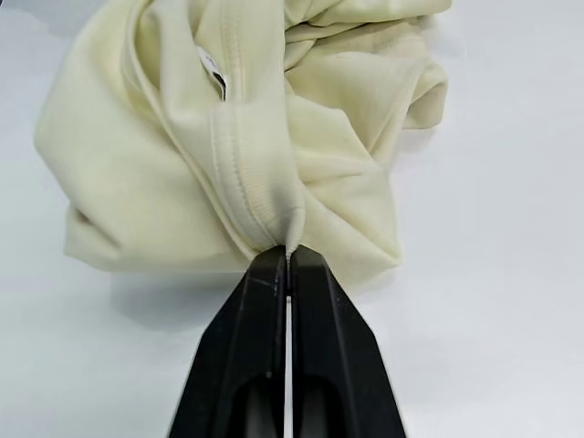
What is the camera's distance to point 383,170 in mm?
132

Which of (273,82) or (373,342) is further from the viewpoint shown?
(273,82)

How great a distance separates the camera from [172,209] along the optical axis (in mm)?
102

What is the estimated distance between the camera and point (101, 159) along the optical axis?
0.101 m

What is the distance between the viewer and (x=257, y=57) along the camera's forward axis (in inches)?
4.67

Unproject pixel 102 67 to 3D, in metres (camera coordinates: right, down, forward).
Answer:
(-0.075, -0.066, 0.110)

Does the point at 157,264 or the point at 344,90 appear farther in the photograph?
the point at 344,90

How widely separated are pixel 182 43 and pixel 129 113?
36mm

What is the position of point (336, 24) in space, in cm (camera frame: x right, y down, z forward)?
(2.6, -12.2, 16.1)

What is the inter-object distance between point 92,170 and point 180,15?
7.4 cm

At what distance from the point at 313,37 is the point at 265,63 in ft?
0.205

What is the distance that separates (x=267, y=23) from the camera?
0.410 feet

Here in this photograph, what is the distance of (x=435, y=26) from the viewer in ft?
0.594

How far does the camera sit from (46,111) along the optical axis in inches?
4.05

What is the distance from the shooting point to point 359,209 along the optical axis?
0.407 ft

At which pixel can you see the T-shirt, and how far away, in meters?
[227, 155], 0.089 meters

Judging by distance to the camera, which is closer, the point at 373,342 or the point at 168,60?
the point at 373,342

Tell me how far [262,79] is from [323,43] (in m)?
0.077
